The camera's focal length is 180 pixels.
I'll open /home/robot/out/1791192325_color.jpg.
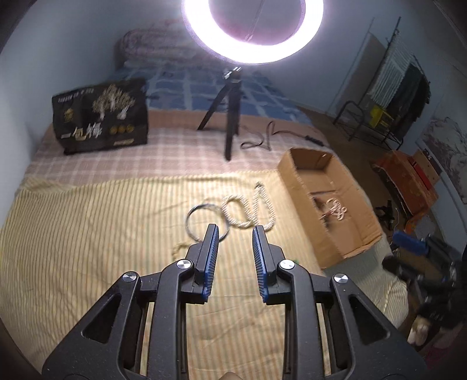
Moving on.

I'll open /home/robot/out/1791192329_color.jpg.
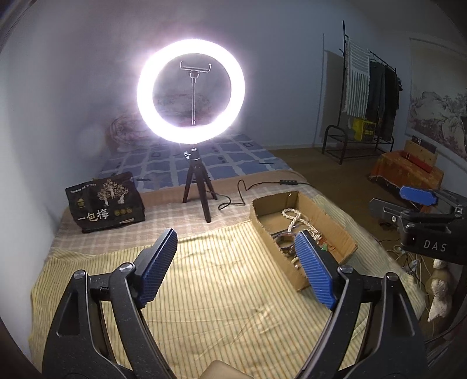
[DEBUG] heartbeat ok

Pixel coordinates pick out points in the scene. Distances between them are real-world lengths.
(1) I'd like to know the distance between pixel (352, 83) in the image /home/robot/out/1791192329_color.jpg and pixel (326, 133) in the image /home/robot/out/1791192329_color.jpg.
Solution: 69.6 centimetres.
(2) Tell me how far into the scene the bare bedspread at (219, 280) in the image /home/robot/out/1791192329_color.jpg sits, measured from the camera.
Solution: 33.1 centimetres.
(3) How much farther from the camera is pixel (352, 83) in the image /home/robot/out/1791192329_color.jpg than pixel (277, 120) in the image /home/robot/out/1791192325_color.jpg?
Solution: 81.8 centimetres.
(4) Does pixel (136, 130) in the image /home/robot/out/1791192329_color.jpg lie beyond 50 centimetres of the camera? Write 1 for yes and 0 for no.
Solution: 1
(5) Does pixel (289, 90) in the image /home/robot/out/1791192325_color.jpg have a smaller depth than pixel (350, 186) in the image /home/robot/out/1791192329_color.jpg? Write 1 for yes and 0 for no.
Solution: 0
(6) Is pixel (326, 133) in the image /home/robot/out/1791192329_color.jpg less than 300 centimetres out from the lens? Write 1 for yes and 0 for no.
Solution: 1
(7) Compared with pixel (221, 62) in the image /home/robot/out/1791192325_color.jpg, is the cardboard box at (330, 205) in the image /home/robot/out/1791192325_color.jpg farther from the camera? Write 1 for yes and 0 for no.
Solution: 0
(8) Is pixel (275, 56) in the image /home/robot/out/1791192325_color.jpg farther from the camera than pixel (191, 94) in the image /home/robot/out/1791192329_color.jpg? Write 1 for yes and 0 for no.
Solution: 0
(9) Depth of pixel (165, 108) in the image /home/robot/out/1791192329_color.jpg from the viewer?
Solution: 36.7 centimetres.
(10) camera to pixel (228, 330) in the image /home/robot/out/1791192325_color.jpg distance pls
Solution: 18.5 centimetres.
